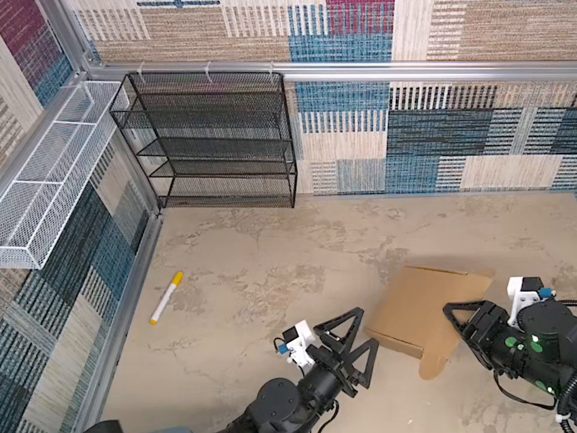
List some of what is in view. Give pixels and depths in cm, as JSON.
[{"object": "black wire mesh shelf", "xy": [205, 139], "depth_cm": 112.6}, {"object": "white wire mesh basket", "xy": [26, 225], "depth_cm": 71.8}]
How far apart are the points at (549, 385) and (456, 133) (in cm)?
72.9
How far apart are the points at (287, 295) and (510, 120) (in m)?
0.689
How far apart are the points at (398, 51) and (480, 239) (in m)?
0.495
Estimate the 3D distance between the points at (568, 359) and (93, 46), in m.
1.032
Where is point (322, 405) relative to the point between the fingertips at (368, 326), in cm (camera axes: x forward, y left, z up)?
-7.8, 6.9, -10.2
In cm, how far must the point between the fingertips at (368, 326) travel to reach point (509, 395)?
23.8
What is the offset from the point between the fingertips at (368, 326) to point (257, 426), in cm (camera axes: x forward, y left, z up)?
-16.7, 14.5, -9.5
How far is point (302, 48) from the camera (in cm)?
95.1
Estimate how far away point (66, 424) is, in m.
0.874
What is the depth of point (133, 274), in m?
1.137
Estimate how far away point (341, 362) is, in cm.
65.7
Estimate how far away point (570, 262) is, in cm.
111.0
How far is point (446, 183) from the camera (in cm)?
126.7
